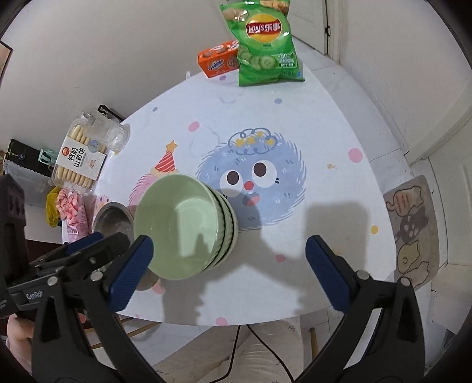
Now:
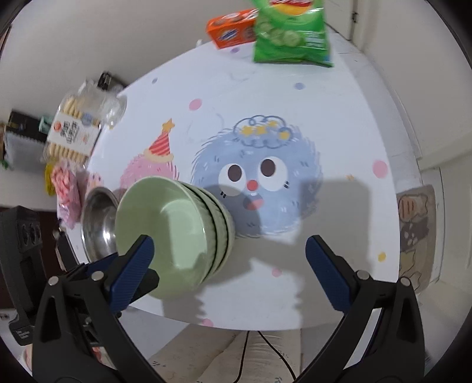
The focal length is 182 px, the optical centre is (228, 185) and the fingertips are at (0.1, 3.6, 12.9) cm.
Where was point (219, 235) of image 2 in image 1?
[227, 226]
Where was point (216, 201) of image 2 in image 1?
[223, 198]
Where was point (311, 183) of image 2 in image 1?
[297, 176]
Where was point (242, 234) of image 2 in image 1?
[244, 228]
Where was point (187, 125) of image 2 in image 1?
[189, 144]
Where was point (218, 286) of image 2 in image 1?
[226, 280]
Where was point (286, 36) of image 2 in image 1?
[263, 61]
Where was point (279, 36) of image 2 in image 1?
[257, 61]
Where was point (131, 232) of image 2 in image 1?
[149, 228]
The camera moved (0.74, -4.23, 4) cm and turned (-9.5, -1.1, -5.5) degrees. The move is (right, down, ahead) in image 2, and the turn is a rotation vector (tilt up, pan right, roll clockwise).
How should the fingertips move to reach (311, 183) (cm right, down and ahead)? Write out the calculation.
Match in image 1: (297, 176)
Lens distortion: small
Without the rotation = (297, 176) rotated by (9.5, 1.1, 5.5) degrees = (304, 152)
Parallax in y = 152 - 183 = -31 px
Pixels from centre = 152 - 185 = -33 px
Depth = (focal length * move down - pixels from centre * move ahead) / parallax = (182 * (-4.23) - (-33) * 4) / (-31) = (-769.86 - (-132)) / (-31) = -637.86 / (-31) = 20.6 cm
Right of the camera ~ 10.1 cm
Down from the camera ~ -0.3 cm
From the fingertips = (right, down, depth) - fingertips = (10.1, -0.3, 20.6) - (0.1, 3.6, 12.9) = (10.0, -3.9, 7.7) cm
Between the fingers? no
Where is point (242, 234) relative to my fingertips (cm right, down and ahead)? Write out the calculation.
Match in image 1: (244, 228)
Lens distortion: small
Without the rotation = (244, 228) rotated by (9.5, 1.1, 5.5) degrees = (244, 199)
Parallax in y = 199 - 234 = -35 px
Pixels from centre = 199 - 185 = 14 px
Depth = (focal length * move down - pixels from centre * move ahead) / parallax = (182 * (-4.23) - 14 * 4) / (-35) = (-769.86 - 56) / (-35) = -825.86 / (-35) = 23.6 cm
Right of the camera ~ 1.9 cm
Down from the camera ~ 6.6 cm
From the fingertips = (right, down, depth) - fingertips = (1.9, 6.6, 23.6) - (0.1, 3.6, 12.9) = (1.8, 3.0, 10.7) cm
Between the fingers? no
